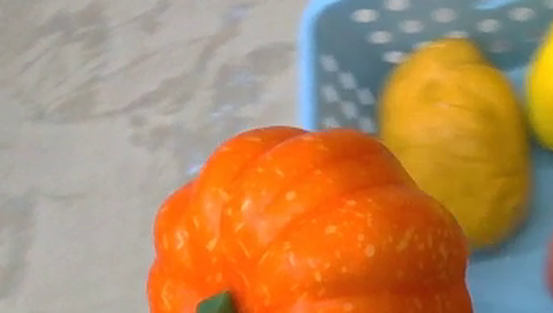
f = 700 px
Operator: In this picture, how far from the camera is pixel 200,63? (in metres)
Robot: That's 0.452 metres.
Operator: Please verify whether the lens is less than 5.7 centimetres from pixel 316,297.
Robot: No.
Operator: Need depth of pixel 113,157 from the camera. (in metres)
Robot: 0.463 metres, roughly.
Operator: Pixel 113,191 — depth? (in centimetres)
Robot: Somewhere near 45.1 centimetres.
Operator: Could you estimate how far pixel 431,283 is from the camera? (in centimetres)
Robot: Roughly 13.2 centimetres.
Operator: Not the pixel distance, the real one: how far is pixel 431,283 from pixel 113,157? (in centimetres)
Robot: 35.8 centimetres
